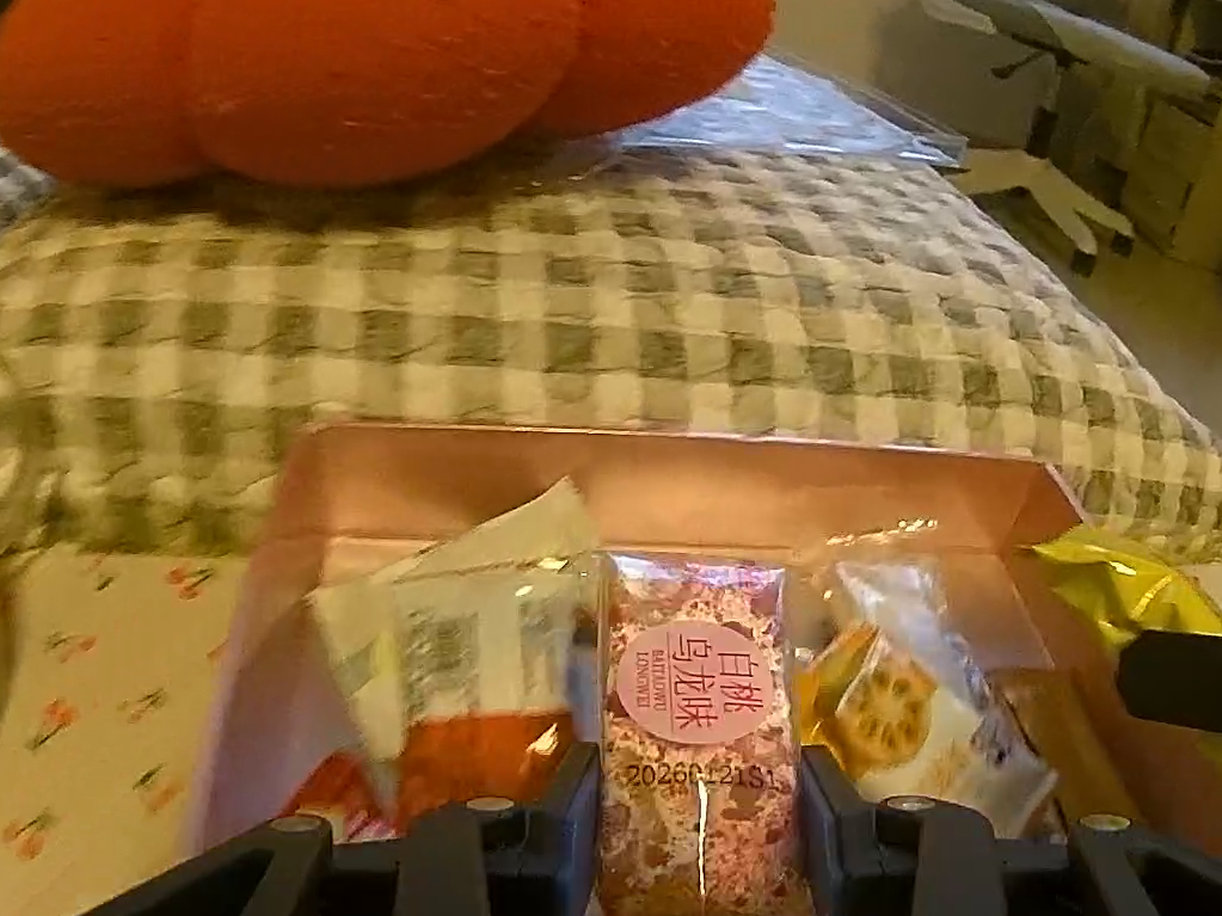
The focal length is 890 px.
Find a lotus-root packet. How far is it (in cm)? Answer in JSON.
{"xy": [910, 705], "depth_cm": 22.1}
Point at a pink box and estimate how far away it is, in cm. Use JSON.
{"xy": [659, 454], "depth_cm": 27.8}
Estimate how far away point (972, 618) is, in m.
0.298
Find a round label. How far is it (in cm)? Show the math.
Location: (701, 705)
Opposite edges: (614, 681), (778, 681)
Size in pixels = 778 − 614 = 164 px
True size ≈ 2.7 cm
Depth = focal length × true size / size in pixels = 890 × 2.7 / 164 = 14.7 cm
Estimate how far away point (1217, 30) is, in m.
1.675
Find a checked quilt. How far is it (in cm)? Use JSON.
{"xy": [588, 311], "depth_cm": 28.9}
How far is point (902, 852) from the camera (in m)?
0.101
